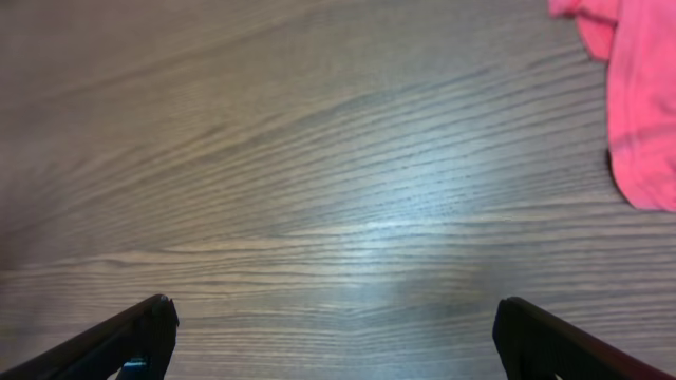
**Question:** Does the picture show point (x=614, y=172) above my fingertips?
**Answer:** yes

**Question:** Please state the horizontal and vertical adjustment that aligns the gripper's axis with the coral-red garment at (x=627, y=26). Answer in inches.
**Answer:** 8.6 inches to the right, then 3.0 inches up

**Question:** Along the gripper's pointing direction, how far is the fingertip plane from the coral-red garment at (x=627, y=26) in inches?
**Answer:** 8.4 inches

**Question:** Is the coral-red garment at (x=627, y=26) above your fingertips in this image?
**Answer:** yes

